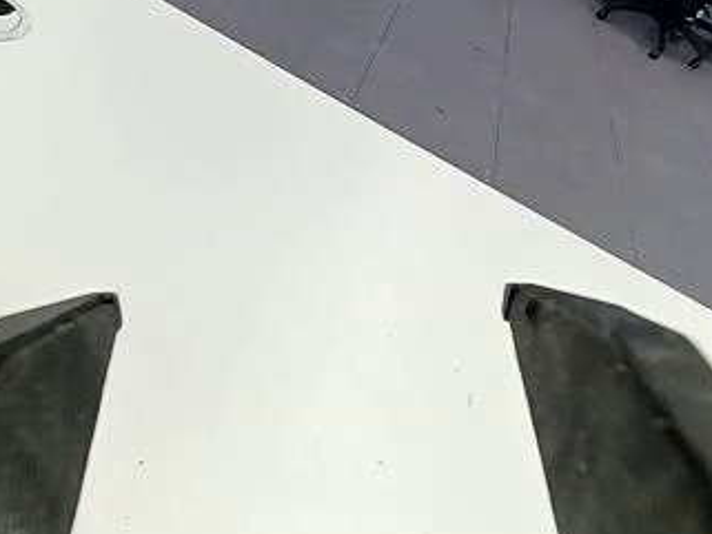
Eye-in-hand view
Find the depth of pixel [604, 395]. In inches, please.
2.9 inches
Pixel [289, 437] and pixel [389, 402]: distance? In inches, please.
2.3 inches
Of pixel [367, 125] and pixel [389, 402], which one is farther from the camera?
pixel [367, 125]
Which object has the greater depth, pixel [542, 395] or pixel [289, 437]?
pixel [289, 437]
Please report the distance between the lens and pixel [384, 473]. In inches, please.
11.9 inches
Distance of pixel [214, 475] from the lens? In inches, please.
10.5 inches
